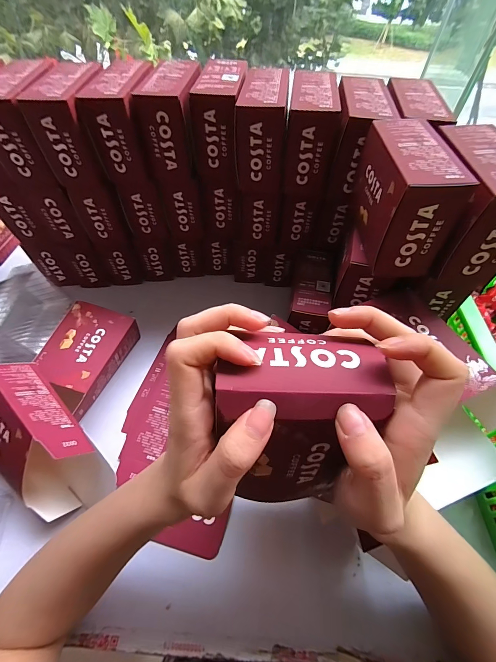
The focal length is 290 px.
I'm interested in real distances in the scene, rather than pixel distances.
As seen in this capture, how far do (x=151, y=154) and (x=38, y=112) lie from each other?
0.11 metres

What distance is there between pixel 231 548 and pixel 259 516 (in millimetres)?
41

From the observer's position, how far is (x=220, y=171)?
0.38 metres

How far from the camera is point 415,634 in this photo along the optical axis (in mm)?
272

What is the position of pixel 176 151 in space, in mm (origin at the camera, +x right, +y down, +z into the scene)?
(-85, -215, 351)

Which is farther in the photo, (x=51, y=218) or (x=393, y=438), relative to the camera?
(x=51, y=218)

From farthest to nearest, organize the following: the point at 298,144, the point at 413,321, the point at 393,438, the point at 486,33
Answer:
1. the point at 486,33
2. the point at 298,144
3. the point at 413,321
4. the point at 393,438

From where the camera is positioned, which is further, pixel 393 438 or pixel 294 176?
pixel 294 176

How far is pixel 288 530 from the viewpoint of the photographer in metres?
0.32

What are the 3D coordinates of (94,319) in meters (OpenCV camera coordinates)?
(-0.211, -0.016, 0.403)

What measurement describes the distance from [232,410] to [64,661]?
4.285 ft

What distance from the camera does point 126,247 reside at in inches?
17.83

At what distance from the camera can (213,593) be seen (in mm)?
288

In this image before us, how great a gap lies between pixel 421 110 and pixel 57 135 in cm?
38.5

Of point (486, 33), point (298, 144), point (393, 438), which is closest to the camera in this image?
point (393, 438)

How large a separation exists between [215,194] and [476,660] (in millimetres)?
529

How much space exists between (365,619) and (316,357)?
0.30 m

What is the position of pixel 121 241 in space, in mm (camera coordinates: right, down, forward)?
(-190, -135, 442)

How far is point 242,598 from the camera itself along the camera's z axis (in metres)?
0.29

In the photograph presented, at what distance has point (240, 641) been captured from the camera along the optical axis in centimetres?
27.0

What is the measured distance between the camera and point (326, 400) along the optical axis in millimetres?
144

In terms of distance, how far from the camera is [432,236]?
0.806 feet

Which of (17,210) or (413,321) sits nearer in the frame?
(413,321)
